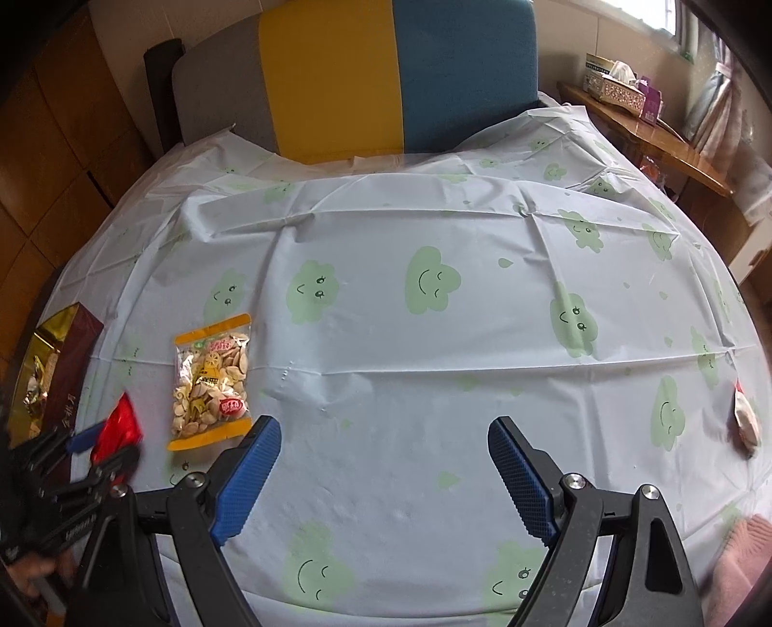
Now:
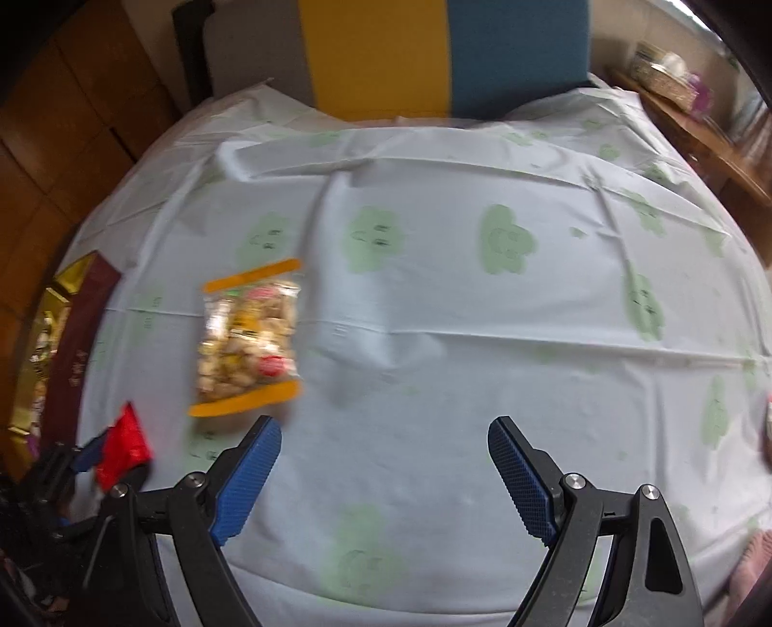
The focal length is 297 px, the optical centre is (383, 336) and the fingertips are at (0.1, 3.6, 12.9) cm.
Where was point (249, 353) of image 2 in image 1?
[212, 396]
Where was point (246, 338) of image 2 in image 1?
[210, 384]
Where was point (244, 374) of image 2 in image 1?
[209, 414]
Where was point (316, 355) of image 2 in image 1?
[266, 396]
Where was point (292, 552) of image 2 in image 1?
[257, 564]
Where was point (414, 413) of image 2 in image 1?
[349, 442]
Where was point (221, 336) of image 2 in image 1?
[189, 382]
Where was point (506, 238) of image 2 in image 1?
[433, 277]
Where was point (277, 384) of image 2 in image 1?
[236, 421]
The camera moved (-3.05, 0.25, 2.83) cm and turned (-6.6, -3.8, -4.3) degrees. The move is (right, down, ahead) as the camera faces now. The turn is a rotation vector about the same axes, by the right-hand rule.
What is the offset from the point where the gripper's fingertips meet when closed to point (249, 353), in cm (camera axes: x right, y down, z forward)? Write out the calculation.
In image 1: (212, 396)
Lens distortion: too large to triangulate
Estimated depth ≈ 16.0 cm
Right of the camera ≈ -7.8 cm
Down from the camera ≈ 1.0 cm
From the fingertips = (right, down, depth) − fingertips = (-7.8, 1.0, 16.0) − (0.1, 3.6, 12.9) = (-7.9, -2.6, 3.1) cm
If I closed now, would that point be between the fingertips? no
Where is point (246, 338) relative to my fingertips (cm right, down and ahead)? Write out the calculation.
In image 1: (210, 384)
Lens distortion: too large to triangulate
Estimated depth ≈ 16.4 cm
Right of the camera ≈ -8.2 cm
Down from the camera ≈ 0.1 cm
From the fingertips = (right, down, depth) − fingertips = (-8.2, 0.1, 16.4) − (0.1, 3.6, 12.9) = (-8.3, -3.5, 3.5) cm
If I closed now, would that point be between the fingertips? no
